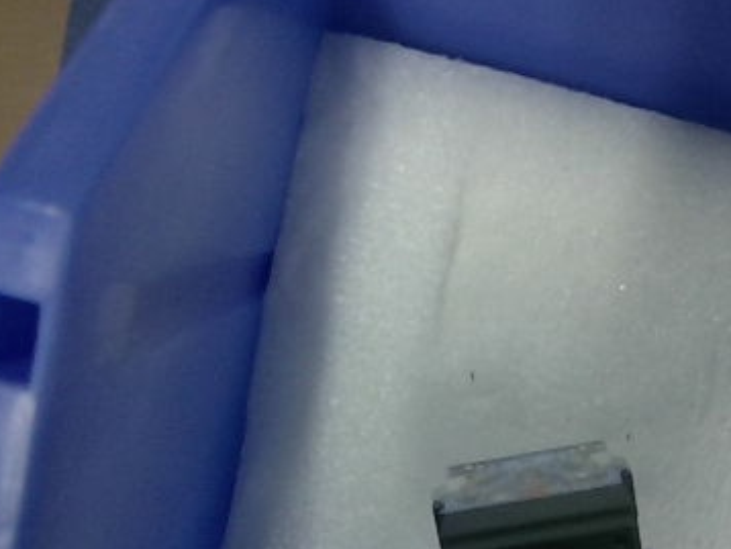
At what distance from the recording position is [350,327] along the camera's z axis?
0.22 meters

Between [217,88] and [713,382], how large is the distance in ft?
0.43

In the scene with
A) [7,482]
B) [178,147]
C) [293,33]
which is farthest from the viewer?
[293,33]

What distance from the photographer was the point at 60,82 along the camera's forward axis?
13.0cm

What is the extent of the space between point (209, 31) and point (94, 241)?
0.136 feet

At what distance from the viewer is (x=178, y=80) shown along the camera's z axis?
0.14 metres

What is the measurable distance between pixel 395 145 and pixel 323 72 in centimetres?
2.3

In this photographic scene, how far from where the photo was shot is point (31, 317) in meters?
0.12

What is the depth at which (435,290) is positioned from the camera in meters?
0.22

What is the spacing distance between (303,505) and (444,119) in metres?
0.10

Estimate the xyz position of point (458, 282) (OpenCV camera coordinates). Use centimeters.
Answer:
(2.1, 0.2, 21.7)

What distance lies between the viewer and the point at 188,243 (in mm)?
161

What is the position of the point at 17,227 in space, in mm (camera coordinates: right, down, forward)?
(-40, -5, 116)

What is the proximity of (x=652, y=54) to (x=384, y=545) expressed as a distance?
0.13 metres

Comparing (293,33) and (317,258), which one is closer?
(293,33)

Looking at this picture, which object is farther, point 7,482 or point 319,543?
point 319,543

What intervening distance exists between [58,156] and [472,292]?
0.377 feet

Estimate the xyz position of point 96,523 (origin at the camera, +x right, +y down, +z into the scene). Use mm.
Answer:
(-41, 38, 147)

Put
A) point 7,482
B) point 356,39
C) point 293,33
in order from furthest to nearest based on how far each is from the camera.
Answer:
point 356,39 > point 293,33 > point 7,482

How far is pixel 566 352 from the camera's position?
0.22 m

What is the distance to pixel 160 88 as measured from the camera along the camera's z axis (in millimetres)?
135

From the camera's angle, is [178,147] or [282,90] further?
[282,90]

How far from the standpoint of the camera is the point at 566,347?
0.22m
